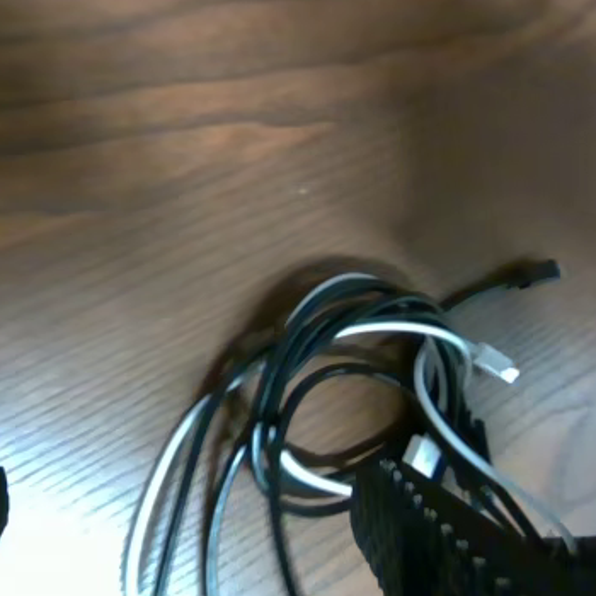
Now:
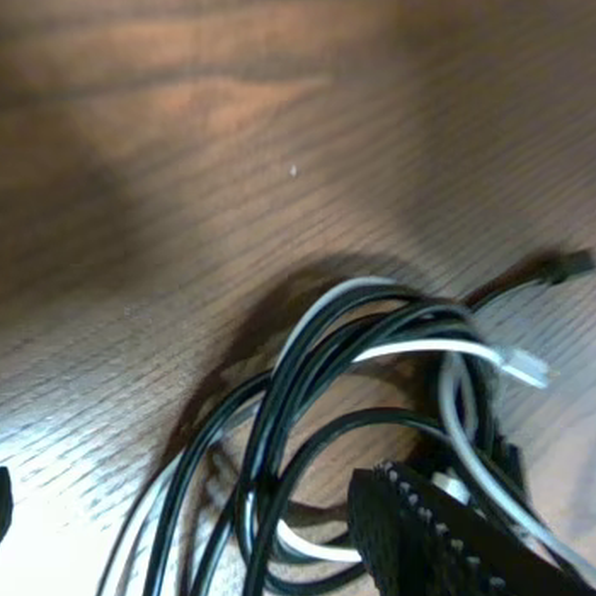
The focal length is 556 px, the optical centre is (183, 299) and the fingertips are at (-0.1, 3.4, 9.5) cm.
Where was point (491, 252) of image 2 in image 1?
[469, 262]
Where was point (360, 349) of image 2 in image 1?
[346, 325]
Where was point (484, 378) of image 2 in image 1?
[454, 364]
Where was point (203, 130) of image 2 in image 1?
[236, 160]
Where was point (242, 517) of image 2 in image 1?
[251, 442]
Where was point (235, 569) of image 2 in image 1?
[249, 490]
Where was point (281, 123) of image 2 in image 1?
[295, 157]
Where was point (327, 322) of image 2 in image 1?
[321, 304]
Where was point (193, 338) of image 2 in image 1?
[221, 309]
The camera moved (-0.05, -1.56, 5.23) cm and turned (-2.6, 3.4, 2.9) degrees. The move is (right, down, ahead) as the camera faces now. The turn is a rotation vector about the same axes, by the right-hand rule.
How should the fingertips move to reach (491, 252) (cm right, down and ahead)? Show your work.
In image 1: (469, 262)
Lens distortion: small
Corrected for the turn = (469, 262) rotated by (2.6, -3.4, -2.9) degrees = (427, 225)
Shift in x = 427 - 491 = -64 px
Pixels from centre = 427 - 183 = 244 px
Depth = (focal length * move right - pixels from centre * move ahead) / shift = (556 * (-0.05) - 244 * 5.23) / (-64) = (-27.8 - 1276.12) / (-64) = -1303.92 / (-64) = 20.4 cm
Right of the camera = (x - centre x) * depth / focal length = (491 - 183) * 20.4 / 556 = 11.3 cm
Down from the camera = (y - centre y) * depth / focal length = (252 - 299) * 20.4 / 556 = -1.7 cm
Offset = (right, down, depth) - fingertips = (11.3, -1.7, 20.4) - (-0.1, 3.4, 9.5) = (11.4, -5.1, 10.9) cm
Between the fingers? no
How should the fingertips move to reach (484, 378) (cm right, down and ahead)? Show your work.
In image 1: (454, 364)
Lens distortion: small
Corrected for the turn = (454, 364) rotated by (2.6, -3.4, -2.9) degrees = (416, 325)
Shift in x = 416 - 484 = -68 px
Pixels from centre = 416 - 183 = 233 px
Depth = (focal length * move right - pixels from centre * move ahead) / shift = (556 * (-0.05) - 233 * 5.23) / (-68) = (-27.8 - 1218.59) / (-68) = -1246.39 / (-68) = 18.3 cm
Right of the camera ~ 10.0 cm
Down from the camera ~ 2.7 cm
Offset = (right, down, depth) - fingertips = (10.0, 2.7, 18.3) - (-0.1, 3.4, 9.5) = (10.1, -0.7, 8.8) cm
Between the fingers? no
